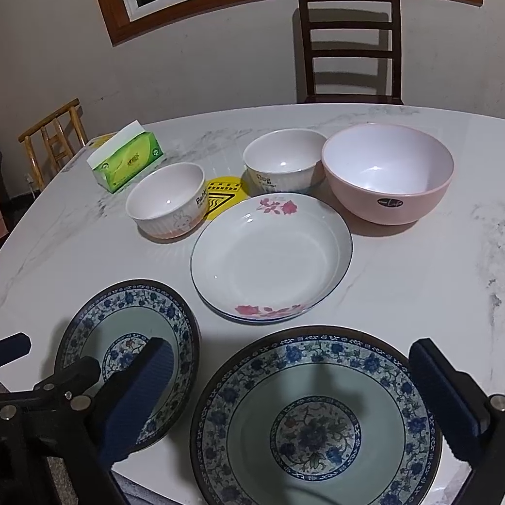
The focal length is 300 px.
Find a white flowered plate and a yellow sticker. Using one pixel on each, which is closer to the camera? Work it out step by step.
White flowered plate: at (271, 257), depth ≈ 33.8 cm
Yellow sticker: at (225, 199), depth ≈ 42.0 cm
Comparison: 33.8 < 42.0
Closer to the camera: white flowered plate
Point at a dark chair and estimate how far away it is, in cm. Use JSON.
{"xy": [351, 48], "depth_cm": 92.9}
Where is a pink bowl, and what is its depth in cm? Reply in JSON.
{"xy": [387, 172], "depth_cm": 37.5}
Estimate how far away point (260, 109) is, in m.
0.620
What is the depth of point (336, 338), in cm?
24.5
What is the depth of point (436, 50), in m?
0.856
